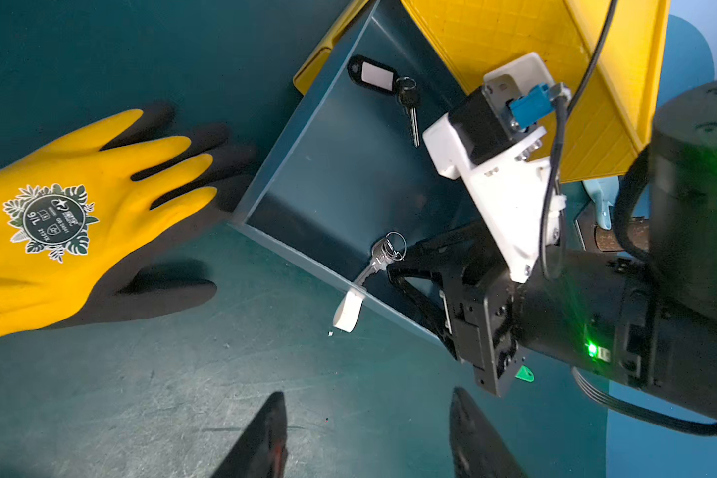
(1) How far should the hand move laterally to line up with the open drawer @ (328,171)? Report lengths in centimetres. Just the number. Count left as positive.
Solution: +2.9
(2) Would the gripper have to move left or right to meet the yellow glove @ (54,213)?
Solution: left
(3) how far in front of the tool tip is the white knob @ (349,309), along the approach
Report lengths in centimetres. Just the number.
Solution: 11.9
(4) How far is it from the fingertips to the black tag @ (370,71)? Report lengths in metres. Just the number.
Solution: 0.199
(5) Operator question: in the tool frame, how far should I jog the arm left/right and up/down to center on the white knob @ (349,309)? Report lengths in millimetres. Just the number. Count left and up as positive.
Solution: (+14, -87)
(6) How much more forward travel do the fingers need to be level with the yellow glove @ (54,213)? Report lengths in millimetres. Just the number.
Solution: 106
